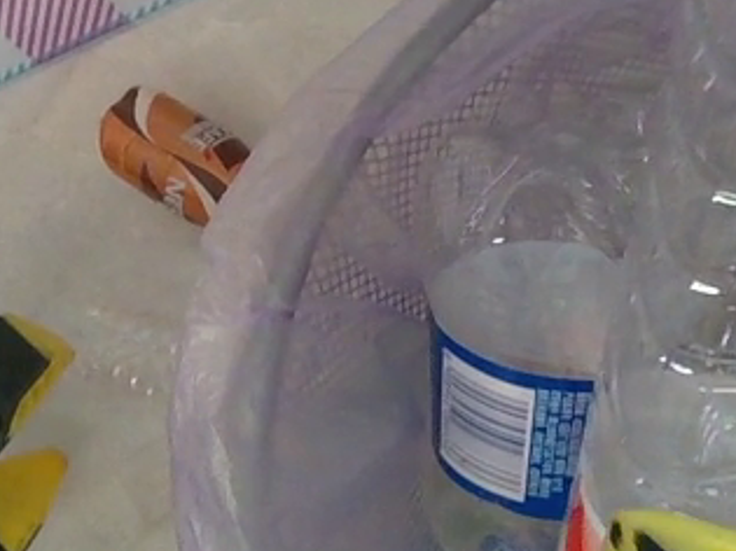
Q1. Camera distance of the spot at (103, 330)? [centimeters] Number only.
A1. 55.7

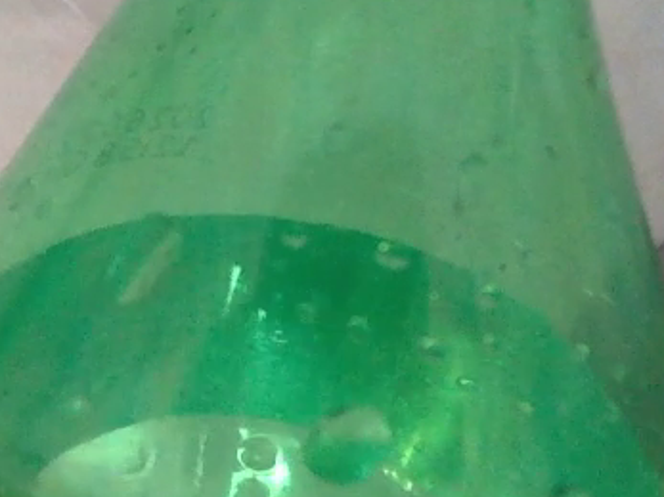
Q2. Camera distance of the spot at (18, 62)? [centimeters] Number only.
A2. 18.0

